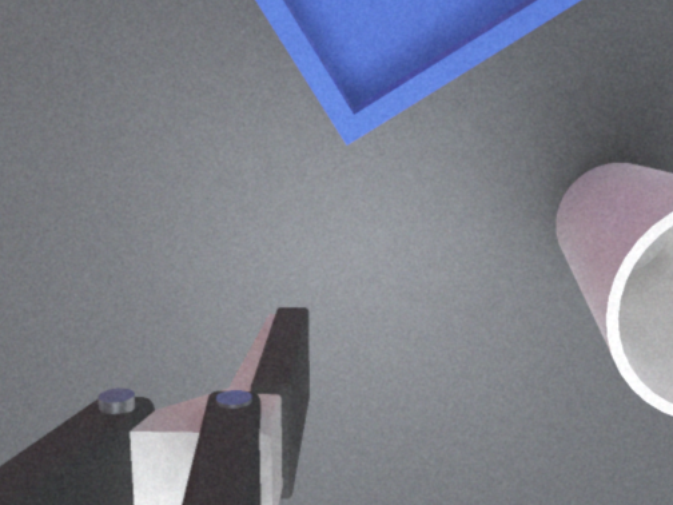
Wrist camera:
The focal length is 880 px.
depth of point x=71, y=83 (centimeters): 32
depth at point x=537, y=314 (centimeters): 34
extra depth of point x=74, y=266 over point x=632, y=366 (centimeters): 10
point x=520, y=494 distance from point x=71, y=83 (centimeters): 24
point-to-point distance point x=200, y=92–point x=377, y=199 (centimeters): 8
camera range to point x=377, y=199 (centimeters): 33
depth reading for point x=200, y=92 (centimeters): 32
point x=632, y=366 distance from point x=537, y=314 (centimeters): 10
